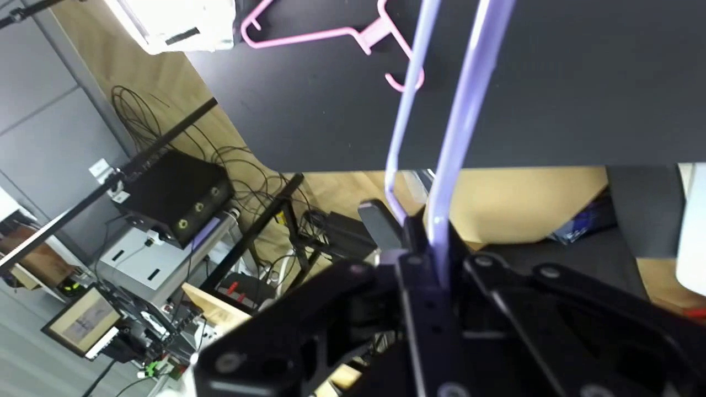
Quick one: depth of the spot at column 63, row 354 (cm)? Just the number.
321.2

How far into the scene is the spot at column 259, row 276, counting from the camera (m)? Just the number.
3.241

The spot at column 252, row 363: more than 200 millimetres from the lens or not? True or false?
False

